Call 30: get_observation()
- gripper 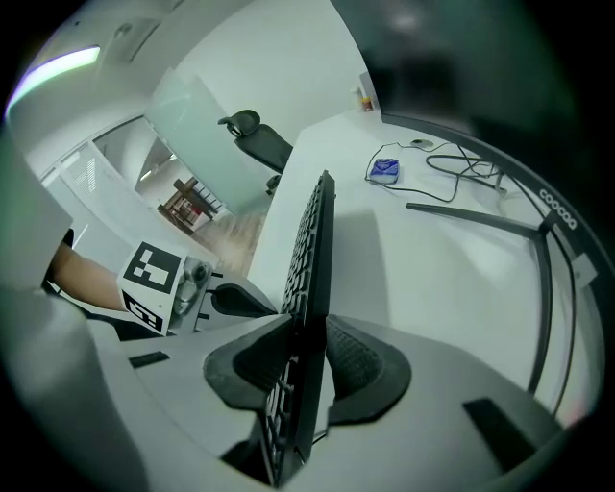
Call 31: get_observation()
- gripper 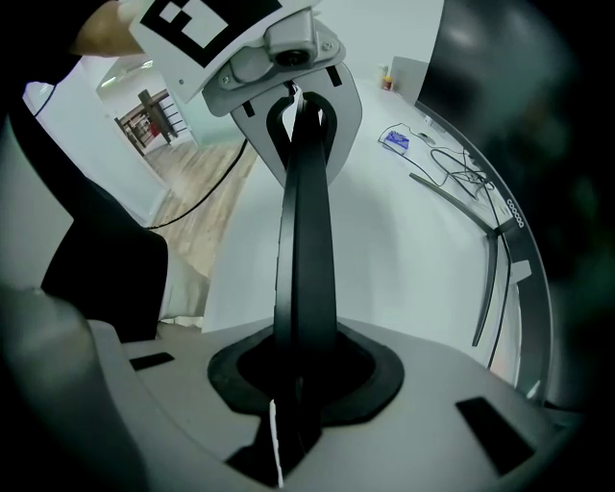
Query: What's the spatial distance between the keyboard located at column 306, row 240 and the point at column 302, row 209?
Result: 0.8 in.
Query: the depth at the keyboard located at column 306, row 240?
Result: 3.2 in.
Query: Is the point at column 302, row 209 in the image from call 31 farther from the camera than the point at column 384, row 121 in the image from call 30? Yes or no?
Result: No.
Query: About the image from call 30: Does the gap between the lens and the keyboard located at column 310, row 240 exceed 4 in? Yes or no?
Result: Yes.
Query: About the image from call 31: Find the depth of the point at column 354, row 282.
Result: 6.7 in.
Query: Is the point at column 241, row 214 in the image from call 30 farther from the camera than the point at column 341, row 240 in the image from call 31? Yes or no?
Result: Yes.
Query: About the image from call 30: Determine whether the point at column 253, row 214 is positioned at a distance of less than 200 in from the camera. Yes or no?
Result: Yes.
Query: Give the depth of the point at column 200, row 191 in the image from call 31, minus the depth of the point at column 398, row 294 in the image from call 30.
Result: 45.5 in.
